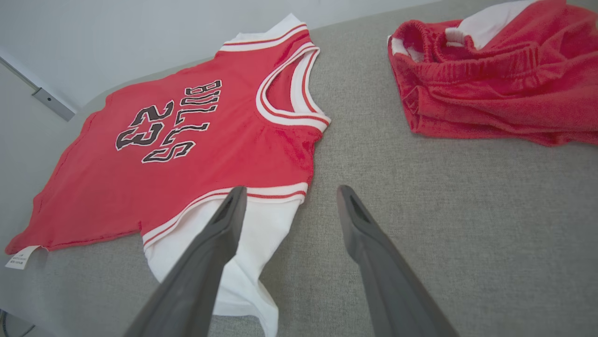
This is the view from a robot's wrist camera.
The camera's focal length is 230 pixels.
(1) Please report how much more distance separates the camera from the point at (149, 25) than from the point at (319, 264). Answer in centimetres.
Solution: My estimate is 41.5 cm.
(2) Find the distance between the point at (324, 62) and the camera. Answer in centimetres.
Solution: Close to 28.0 cm.
(3) How far apart are the point at (59, 239) and the point at (319, 264) in real space, point to point? Answer in centimetres.
Solution: Just about 30.9 cm.
(4) The point at (548, 282) and the point at (59, 239): how much farther off is the second one? Answer in centimetres.
Solution: Roughly 13.8 cm.
(5) What's the camera depth reading for the point at (252, 304)? Answer in centimetres.
Solution: About 14.1 cm from the camera.
